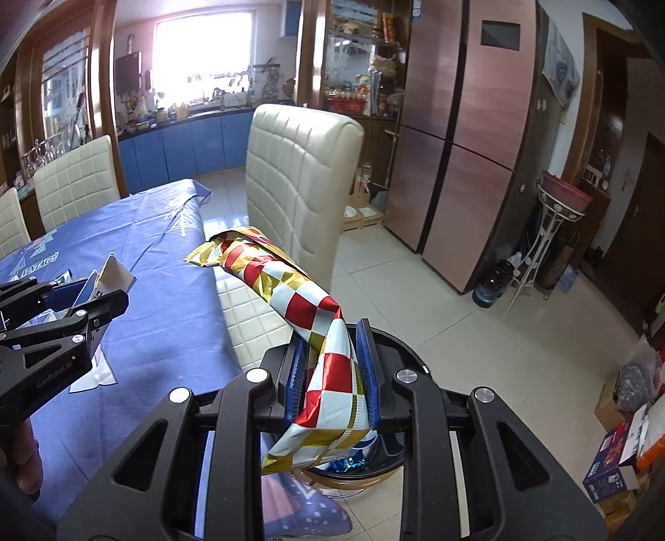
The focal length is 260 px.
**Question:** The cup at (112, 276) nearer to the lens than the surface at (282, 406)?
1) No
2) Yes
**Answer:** 1)

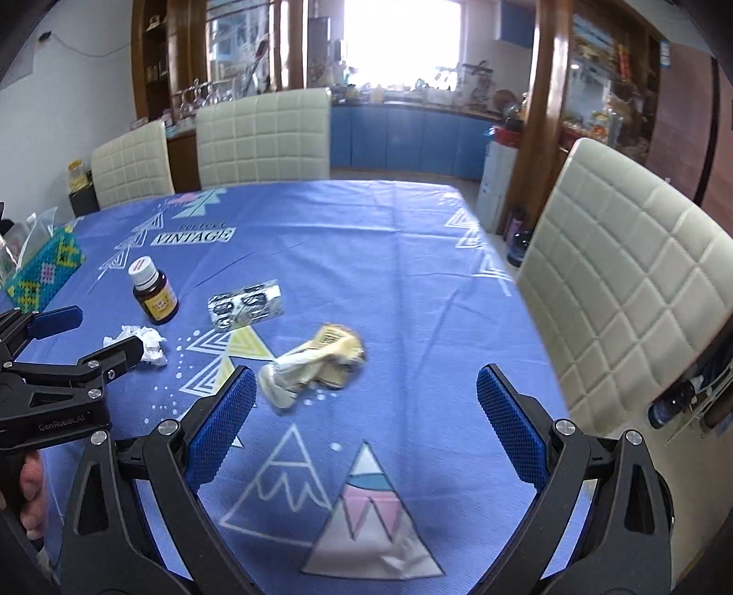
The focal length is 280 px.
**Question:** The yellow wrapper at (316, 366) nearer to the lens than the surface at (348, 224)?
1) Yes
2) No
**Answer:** 1)

